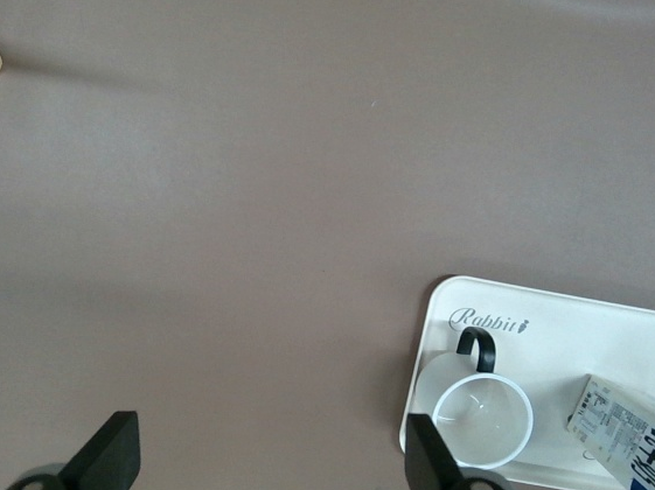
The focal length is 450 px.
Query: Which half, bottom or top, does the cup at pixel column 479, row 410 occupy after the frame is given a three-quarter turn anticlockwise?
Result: bottom
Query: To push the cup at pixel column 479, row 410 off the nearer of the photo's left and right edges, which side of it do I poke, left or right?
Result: left
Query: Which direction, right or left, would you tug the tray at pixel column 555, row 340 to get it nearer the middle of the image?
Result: left
